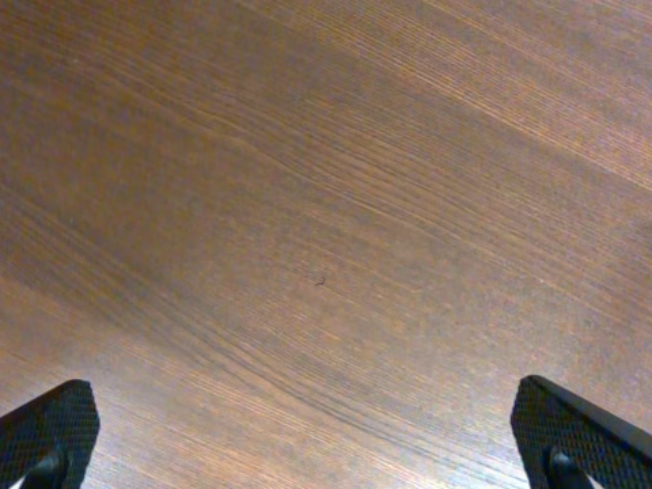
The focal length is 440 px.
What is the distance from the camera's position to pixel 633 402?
1.169 feet

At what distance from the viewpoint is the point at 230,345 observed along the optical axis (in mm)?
347

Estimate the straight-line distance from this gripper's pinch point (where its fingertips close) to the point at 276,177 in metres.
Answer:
0.27

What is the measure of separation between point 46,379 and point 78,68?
0.823ft

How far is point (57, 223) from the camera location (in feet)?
1.12

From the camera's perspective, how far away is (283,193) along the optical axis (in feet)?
1.14

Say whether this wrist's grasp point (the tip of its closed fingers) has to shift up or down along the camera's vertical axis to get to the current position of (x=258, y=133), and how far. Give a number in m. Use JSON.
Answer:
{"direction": "up", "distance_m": 0.122}

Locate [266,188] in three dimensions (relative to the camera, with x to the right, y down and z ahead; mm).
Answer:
(-47, -45, 348)

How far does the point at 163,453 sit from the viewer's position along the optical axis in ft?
1.14

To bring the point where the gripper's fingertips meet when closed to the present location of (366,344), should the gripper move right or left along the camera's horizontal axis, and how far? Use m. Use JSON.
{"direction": "right", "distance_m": 0.036}

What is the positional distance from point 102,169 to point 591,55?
399 millimetres

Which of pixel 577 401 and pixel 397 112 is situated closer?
pixel 577 401

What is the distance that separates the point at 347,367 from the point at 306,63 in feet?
0.80

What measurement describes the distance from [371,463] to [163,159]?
0.29 meters

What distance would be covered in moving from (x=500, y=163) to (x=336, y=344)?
7.59 inches

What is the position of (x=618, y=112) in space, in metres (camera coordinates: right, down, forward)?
(0.231, -0.105, 0.355)

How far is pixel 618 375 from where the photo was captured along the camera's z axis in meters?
0.36

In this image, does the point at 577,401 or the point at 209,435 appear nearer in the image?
the point at 577,401

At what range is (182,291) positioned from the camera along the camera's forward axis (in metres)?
0.35

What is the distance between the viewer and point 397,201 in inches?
13.81

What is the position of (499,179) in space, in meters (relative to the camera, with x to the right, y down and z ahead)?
(0.136, -0.051, 0.353)

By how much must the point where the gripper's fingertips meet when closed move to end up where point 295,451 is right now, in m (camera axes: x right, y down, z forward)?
(-0.020, 0.131, 0.254)

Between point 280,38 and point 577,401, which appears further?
point 280,38

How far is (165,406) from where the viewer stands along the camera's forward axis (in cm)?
34.6

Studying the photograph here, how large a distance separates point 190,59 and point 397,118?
171 mm
